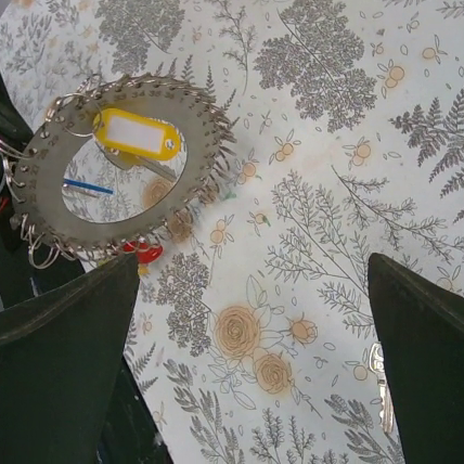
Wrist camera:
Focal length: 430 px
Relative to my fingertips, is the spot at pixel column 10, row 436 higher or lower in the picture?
lower
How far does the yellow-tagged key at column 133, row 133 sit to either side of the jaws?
left by 67 mm
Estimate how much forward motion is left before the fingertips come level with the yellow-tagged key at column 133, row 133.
103 mm
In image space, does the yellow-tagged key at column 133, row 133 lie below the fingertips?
no
